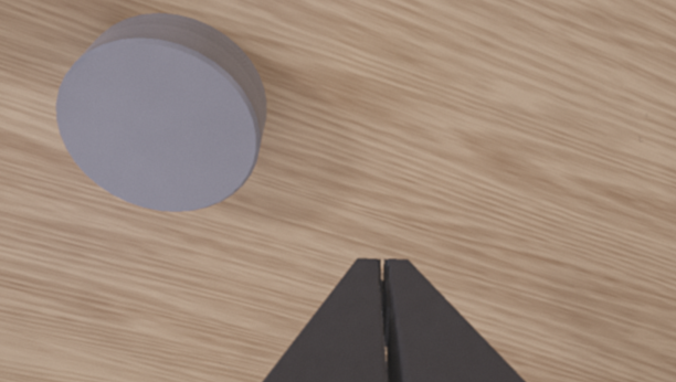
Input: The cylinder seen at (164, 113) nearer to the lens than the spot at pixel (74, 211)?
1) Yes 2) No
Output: 1
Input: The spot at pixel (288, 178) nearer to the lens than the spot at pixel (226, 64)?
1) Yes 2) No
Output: 2
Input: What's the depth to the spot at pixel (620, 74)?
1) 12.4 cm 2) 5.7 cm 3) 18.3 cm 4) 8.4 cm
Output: 3
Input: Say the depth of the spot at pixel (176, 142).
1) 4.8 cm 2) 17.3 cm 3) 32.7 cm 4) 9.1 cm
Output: 2
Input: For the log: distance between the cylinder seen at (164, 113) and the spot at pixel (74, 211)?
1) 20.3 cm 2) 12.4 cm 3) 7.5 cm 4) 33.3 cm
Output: 3
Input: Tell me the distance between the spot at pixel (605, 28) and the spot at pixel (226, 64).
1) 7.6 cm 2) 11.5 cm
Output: 2
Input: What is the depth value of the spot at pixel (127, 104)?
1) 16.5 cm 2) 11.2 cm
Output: 1
